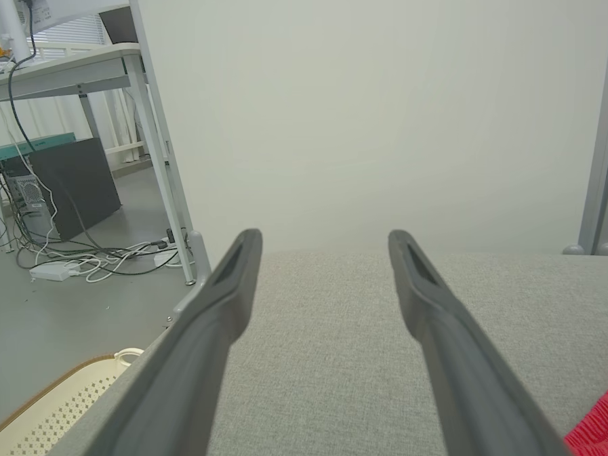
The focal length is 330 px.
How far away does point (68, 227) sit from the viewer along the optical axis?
67.64 inches

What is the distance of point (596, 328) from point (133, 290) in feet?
4.042

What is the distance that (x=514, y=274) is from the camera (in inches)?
14.51

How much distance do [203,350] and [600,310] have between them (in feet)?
1.232

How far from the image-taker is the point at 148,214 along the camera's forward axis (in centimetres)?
192.9

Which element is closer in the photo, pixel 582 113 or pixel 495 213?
pixel 582 113

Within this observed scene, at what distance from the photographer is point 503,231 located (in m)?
0.662

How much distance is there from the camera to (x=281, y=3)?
0.651m

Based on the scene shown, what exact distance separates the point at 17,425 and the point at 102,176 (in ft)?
5.305

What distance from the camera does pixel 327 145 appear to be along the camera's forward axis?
2.411 feet

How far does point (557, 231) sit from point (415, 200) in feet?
0.964

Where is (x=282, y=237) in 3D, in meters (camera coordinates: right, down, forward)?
(-0.053, 0.025, 0.881)

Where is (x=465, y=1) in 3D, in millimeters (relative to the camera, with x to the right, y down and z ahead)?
(284, -400, 534)

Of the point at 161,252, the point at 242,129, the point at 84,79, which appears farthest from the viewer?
the point at 161,252

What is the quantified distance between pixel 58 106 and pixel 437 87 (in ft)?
10.110

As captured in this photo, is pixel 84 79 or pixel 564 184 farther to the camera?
pixel 84 79

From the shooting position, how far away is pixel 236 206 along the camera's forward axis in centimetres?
89.7

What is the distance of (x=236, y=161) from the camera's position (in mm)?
841

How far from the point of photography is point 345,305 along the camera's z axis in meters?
0.366

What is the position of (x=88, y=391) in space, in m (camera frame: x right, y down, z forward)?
(-0.404, 0.309, 0.654)

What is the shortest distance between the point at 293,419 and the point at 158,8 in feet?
2.887

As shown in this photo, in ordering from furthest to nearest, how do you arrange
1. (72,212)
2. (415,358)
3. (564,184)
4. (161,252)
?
(72,212), (161,252), (564,184), (415,358)

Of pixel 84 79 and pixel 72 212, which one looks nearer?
pixel 84 79
